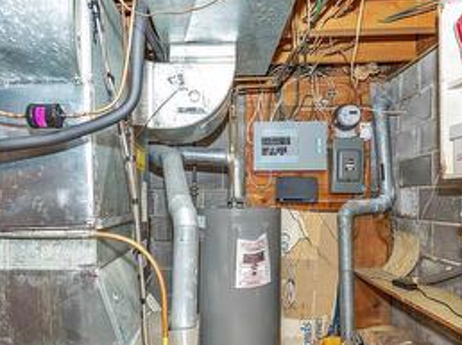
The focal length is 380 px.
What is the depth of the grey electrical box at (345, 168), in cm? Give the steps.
Opposite edges: (347, 137), (347, 194)
Actual size: about 40.8 cm
Size in pixels = 194 - 137 = 57 px
Depth = focal length * actual size / size in pixels = 380 * 40.8 / 57 = 272.0 cm
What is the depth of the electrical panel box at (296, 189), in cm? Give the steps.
Opposite edges: (274, 189), (318, 189)
Actual size: about 31.8 cm
Size in pixels = 318 - 274 = 44 px
Depth = focal length * actual size / size in pixels = 380 * 31.8 / 44 = 274.6 cm
